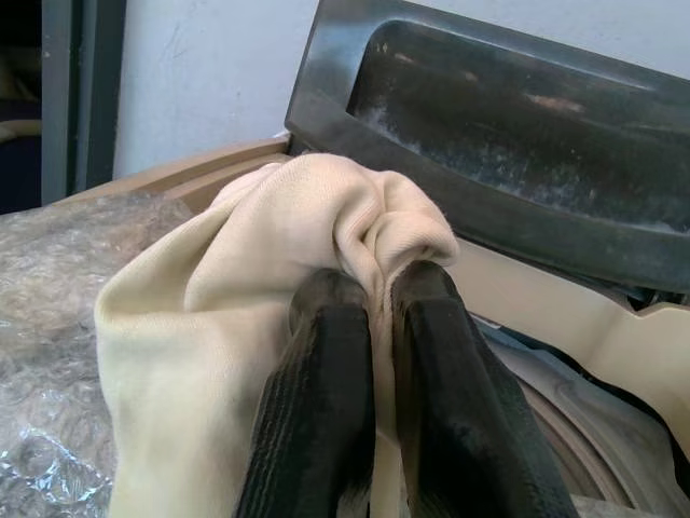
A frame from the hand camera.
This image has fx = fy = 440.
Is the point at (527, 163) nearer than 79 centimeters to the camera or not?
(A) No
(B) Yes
(B) Yes
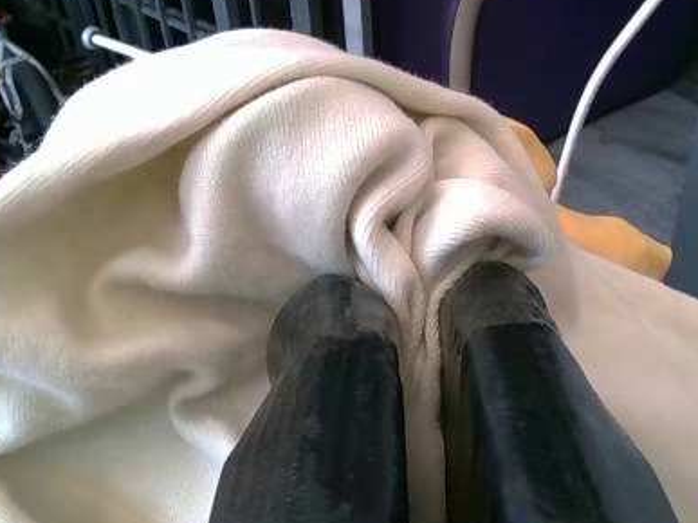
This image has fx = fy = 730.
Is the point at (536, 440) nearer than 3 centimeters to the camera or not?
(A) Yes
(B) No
(B) No
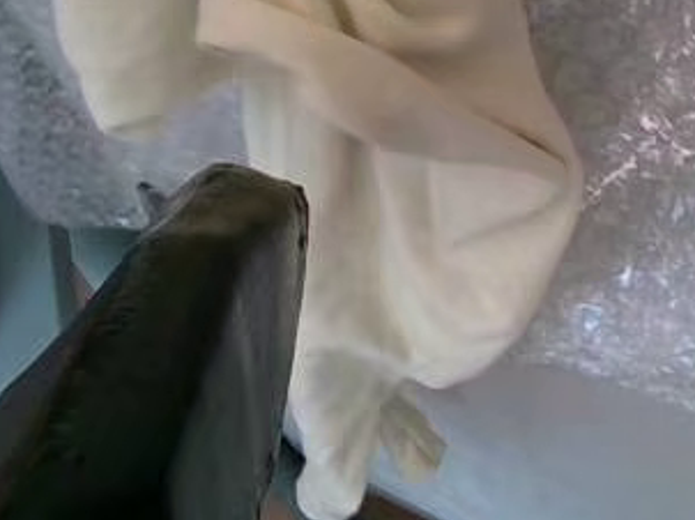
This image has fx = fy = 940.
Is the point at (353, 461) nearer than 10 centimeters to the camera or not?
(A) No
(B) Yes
(A) No
